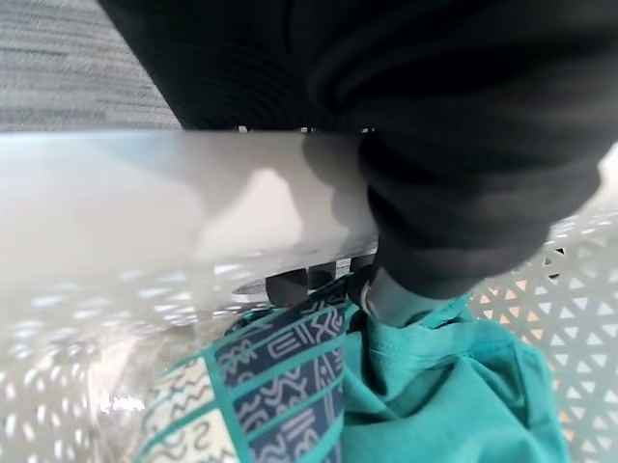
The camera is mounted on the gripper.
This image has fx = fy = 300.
From where this photo was taken, how far away is the surface at x=310, y=227 in centimeters? -> 7
From where this photo was taken, how far away is the surface at x=206, y=105 in centimeters? -> 9
From where this photo was taken, how far away is the surface at x=338, y=286 in centimeters? -> 11
From where this photo was taken, how far away is the surface at x=61, y=120 in centimeters? -> 48
From where this photo was taken, how far away is the surface at x=420, y=300 in centimeters? -> 9
From where this photo was taken, how far away is the surface at x=294, y=367 in centimeters? -> 10
